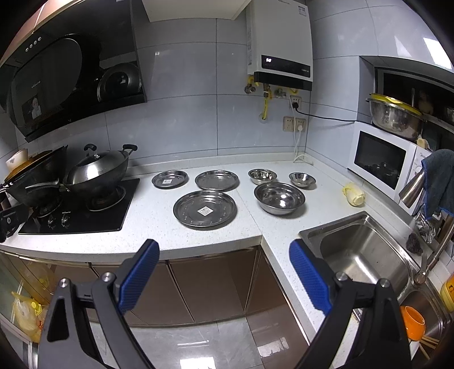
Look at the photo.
> how wide the large steel bowl at column 279, row 198 is? Reply in plain English.
About 17.7 cm, judging by the image.
> Which is nearest the camera out of the plain medium steel plate at column 217, row 179 and the white speckled stone counter at column 159, row 216? Reply in plain English.
The white speckled stone counter, it seems.
> How far does the camera sit from the large labelled steel plate at column 205, row 209? Reply in plain English.
It's roughly 61.0 cm from the lens.
> Which of the small labelled steel plate at column 169, row 179 and the lidded steel wok at column 96, row 173 is at the greater distance from the camera? Reply in plain English.
The more distant is the small labelled steel plate.
> What's the depth to the stainless steel sink at column 366, row 253? Reply in plain English.
It's about 48.2 cm away.
